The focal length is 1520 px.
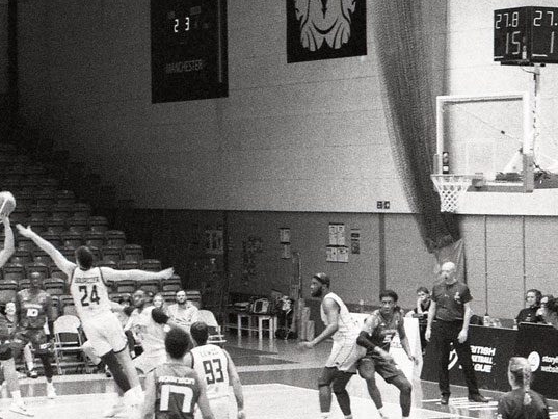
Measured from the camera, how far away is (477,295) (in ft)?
83.9

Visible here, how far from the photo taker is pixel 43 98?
1530 inches

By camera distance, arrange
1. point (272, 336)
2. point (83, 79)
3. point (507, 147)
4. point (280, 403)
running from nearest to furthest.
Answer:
1. point (280, 403)
2. point (507, 147)
3. point (272, 336)
4. point (83, 79)

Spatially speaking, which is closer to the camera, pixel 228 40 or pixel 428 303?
pixel 428 303

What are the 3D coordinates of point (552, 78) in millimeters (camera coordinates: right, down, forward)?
(4282, -2051, 23842)

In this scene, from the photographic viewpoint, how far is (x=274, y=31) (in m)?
30.2

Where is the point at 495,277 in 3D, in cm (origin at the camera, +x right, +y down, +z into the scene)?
(358, 112, 2518)

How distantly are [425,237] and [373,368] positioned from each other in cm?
961

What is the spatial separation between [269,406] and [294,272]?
9960 mm

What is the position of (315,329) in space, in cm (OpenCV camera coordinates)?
(71, 234, 2978)

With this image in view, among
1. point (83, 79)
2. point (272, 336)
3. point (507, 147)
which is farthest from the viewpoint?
point (83, 79)

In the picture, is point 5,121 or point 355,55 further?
point 5,121

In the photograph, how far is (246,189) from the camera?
31.6m

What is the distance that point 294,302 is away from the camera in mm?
30199

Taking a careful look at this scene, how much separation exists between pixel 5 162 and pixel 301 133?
8.34 metres

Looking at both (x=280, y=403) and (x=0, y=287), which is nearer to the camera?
(x=280, y=403)

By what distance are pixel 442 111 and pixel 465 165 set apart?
11.0 feet

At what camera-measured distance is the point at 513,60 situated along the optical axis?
63.7ft

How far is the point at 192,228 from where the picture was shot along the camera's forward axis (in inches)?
1324

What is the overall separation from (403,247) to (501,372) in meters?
5.83

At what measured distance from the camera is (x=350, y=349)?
16365mm

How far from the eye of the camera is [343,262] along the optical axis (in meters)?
28.8

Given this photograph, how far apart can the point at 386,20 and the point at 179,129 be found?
8831 millimetres
